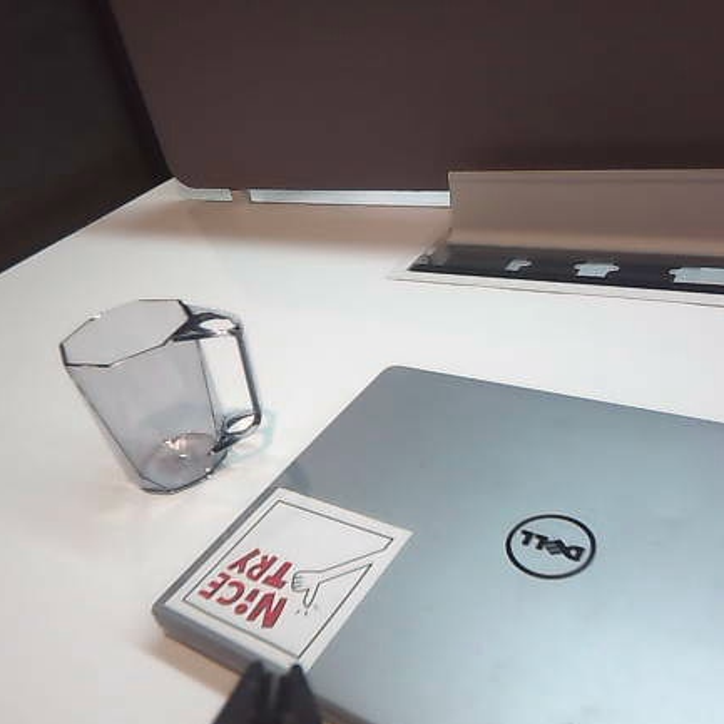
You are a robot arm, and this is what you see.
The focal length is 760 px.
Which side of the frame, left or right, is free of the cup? right
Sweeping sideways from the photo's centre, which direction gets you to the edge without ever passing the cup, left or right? right
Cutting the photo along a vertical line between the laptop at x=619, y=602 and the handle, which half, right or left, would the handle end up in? left
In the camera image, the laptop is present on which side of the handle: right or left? right
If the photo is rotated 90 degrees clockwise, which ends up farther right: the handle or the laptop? the handle
